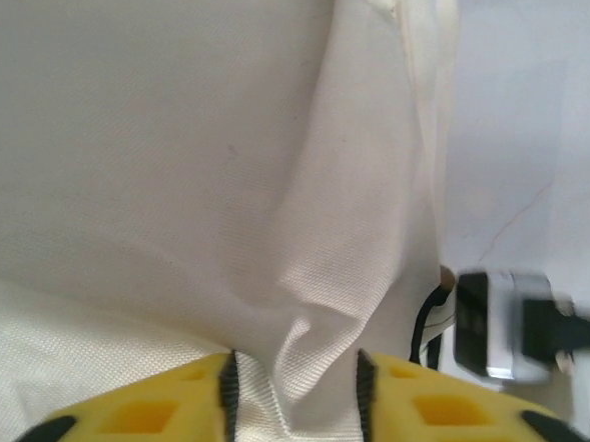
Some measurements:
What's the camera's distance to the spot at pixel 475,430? The distance from the camera to the spot at pixel 475,430 is 5.9 centimetres.
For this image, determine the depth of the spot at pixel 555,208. The camera is separated from the spot at pixel 555,208 by 41.1 centimetres.
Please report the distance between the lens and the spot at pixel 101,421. From where the picture was taken, the spot at pixel 101,421 is about 6.2 centimetres away.
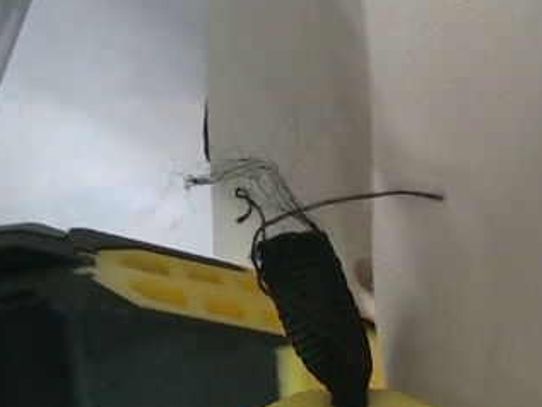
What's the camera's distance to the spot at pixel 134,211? The distance from the camera to the spot at pixel 134,211 is 27.4 centimetres.
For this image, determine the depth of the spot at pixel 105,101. The camera is separated from the spot at pixel 105,101 by 27.2 centimetres.
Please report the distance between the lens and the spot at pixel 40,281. From where the picture was taken, the spot at pixel 40,281 is about 11.8 centimetres away.
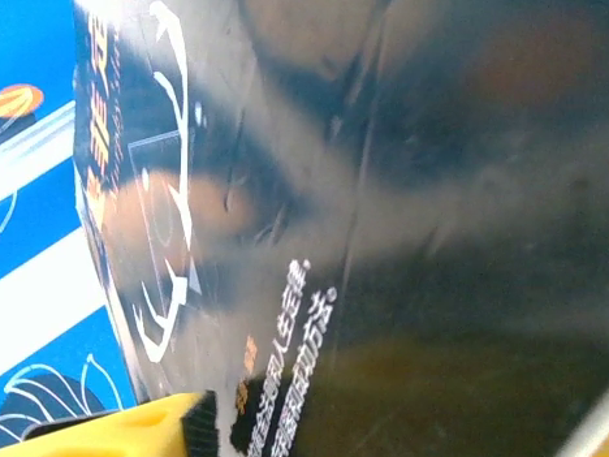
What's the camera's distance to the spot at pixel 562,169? The distance from the camera to the spot at pixel 562,169 is 3.8 centimetres.
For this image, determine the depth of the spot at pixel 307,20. The camera is separated from the spot at pixel 307,20 by 6.7 centimetres.
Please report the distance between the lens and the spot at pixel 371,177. From where the picture was taken, the spot at pixel 371,177 is about 5.8 centimetres away.
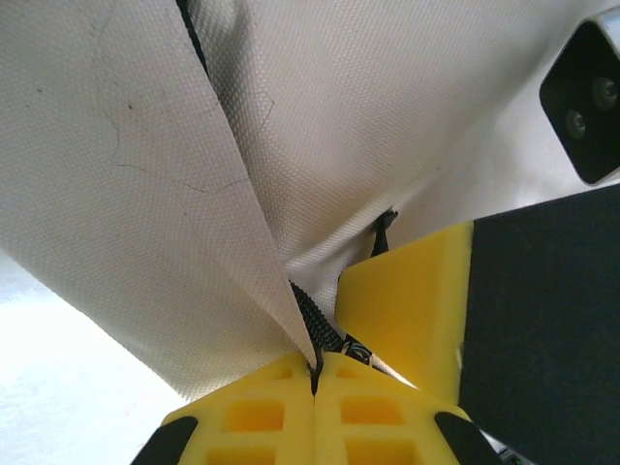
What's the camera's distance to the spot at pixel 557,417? The distance from the camera to the spot at pixel 557,417 is 6.1 centimetres.
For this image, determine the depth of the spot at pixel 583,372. The camera is separated from the spot at pixel 583,372 by 6.1 centimetres.
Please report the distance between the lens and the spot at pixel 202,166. From where the picture was taken, the spot at pixel 202,166 is about 8.8 centimetres away.
